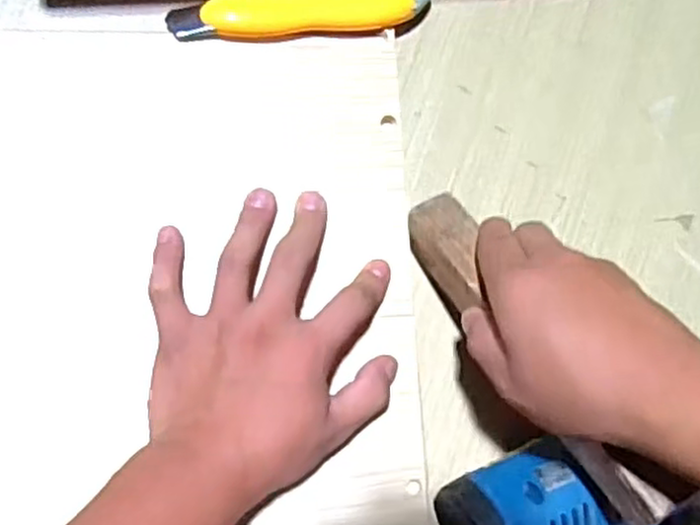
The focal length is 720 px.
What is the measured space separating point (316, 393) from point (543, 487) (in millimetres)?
137

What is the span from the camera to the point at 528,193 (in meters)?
0.482

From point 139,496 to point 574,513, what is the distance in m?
0.229

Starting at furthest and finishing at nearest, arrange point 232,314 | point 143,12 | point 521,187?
point 521,187 > point 143,12 > point 232,314

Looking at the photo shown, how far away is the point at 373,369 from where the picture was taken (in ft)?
1.362

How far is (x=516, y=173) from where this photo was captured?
0.483 metres

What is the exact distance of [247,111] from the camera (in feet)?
1.471

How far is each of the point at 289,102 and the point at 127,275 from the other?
14.8 cm

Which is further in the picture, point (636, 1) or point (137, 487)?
point (636, 1)

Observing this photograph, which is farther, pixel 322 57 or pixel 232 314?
pixel 322 57

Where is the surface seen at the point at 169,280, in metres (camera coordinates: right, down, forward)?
(-0.100, 0.010, 0.398)

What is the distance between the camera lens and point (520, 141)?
48.6cm

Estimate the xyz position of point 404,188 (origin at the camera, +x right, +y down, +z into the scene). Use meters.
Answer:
(0.035, -0.047, 0.461)

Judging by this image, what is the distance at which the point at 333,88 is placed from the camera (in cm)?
45.6

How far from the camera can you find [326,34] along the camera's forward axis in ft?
1.491

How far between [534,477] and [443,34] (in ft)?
0.934

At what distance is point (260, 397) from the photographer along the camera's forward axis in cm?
37.0

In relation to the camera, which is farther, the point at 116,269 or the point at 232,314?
the point at 116,269

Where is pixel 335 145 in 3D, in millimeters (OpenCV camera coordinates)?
(-9, -74, 457)

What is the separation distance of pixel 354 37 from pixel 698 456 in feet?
1.016

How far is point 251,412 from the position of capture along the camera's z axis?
0.367m

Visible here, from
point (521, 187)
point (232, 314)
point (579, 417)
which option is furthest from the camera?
point (521, 187)

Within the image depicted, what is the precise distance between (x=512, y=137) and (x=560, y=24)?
0.291ft
